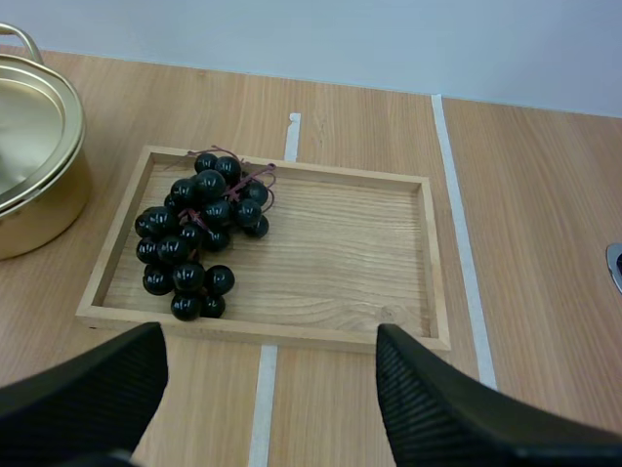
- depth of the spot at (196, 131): 38.3 cm
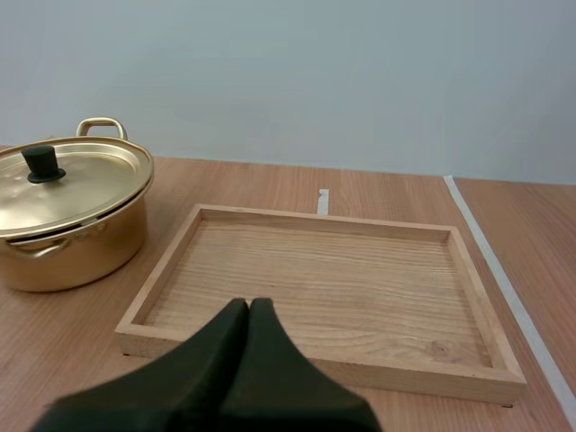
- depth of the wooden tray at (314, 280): 29.3 cm
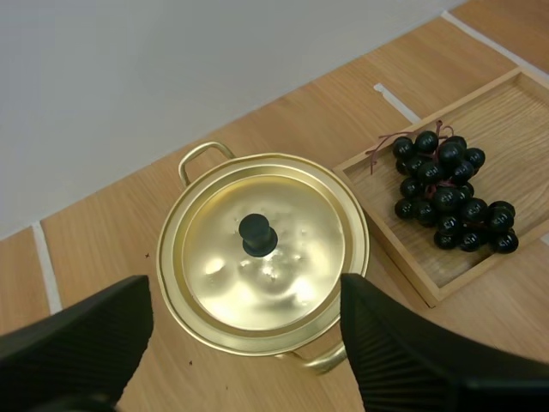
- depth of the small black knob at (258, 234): 23.8 cm
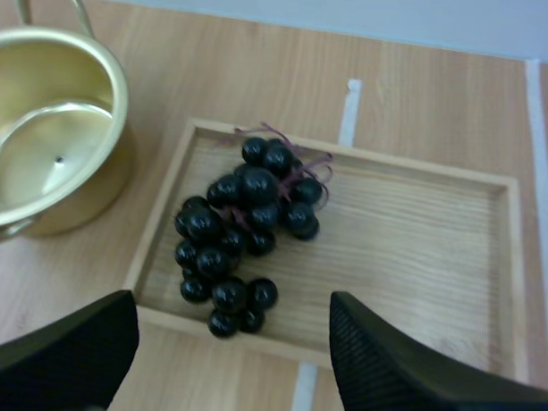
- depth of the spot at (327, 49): 34.2 cm
